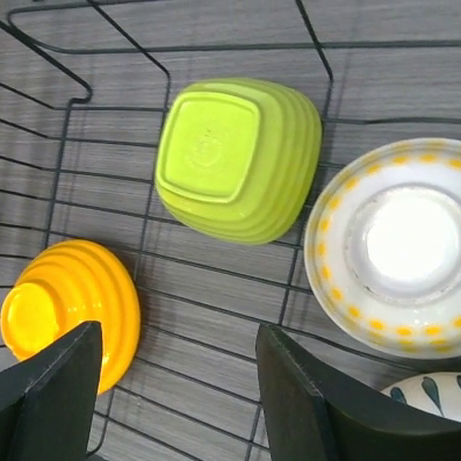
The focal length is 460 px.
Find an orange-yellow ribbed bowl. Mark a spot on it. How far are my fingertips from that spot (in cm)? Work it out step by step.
Where the fingertips would meet: pixel (176, 333), depth ≈ 14.9 cm
Orange-yellow ribbed bowl: pixel (76, 283), depth ≈ 32.1 cm
Ahead = object depth - fingertip depth = 32.1 - 14.9 = 17.2 cm
Right of the fingertips ≈ -7.4 cm
Down from the fingertips ≈ -1.4 cm
Distance = √(ahead² + right² + down²) = √(17.2² + (-7.4)² + (-1.4)²) = 18.8 cm
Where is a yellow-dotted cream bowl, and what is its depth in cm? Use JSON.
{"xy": [430, 238], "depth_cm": 19.9}
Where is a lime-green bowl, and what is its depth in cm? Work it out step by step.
Location: (238, 151)
Edges: (219, 238), (255, 78)
Apparent span = √((255 - 219)² + (238 - 78)²) = 164 px
Actual span ≈ 9.6 cm
Distance = focal length × actual span / apparent span = 460 × 9.6 / 164 = 26.9 cm
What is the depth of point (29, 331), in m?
0.32
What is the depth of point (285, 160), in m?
0.25
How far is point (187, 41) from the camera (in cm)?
34.7
